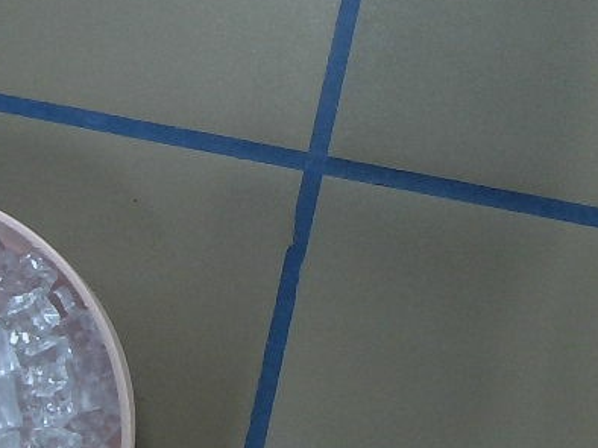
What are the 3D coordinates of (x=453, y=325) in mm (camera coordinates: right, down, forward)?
(78, 52, 362)

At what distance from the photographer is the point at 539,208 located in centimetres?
36.8

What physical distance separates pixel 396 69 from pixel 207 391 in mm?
196

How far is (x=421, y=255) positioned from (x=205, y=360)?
0.124 m

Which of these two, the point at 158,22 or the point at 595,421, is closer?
the point at 595,421

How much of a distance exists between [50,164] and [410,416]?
0.232 metres

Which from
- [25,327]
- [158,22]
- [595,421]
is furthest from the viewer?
[158,22]

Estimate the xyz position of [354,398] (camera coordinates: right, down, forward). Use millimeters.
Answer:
(28, 89, 359)

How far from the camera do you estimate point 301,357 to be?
36.1cm

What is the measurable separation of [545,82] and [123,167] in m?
0.225

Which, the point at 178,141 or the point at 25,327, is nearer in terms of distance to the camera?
the point at 25,327

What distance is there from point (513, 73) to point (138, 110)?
198 millimetres

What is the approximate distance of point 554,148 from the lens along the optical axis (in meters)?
0.371

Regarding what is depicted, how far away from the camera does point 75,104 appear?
37.8 cm

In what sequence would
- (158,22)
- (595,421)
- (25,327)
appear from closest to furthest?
(25,327), (595,421), (158,22)

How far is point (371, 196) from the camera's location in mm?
370

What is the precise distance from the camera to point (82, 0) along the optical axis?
384mm

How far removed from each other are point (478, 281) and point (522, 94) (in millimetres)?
99

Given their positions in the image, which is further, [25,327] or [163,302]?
[163,302]

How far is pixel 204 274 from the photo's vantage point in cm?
36.7

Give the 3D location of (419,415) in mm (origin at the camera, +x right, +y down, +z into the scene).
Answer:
(61, 97, 357)

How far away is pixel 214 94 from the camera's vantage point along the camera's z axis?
1.237 ft

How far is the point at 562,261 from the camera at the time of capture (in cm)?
36.5
